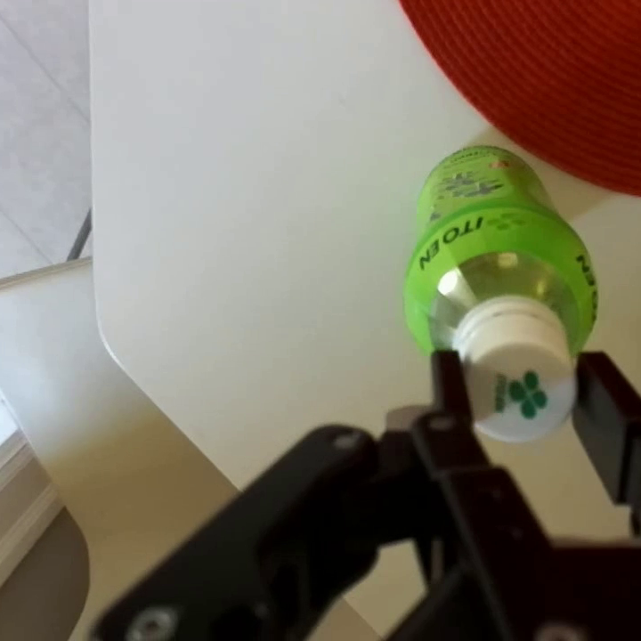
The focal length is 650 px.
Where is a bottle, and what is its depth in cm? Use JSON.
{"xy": [499, 299], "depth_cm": 17.8}
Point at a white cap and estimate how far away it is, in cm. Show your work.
Pixel: (511, 344)
Opposite edges: (497, 298), (536, 437)
Apparent span = √((536 − 497)² + (437 − 298)²) = 144 px
Physical span ≈ 3.8 cm
Distance = focal length × physical span / apparent span = 650 × 3.8 / 144 = 17.2 cm
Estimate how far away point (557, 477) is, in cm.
42.9
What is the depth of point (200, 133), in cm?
35.0
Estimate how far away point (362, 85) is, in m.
0.34
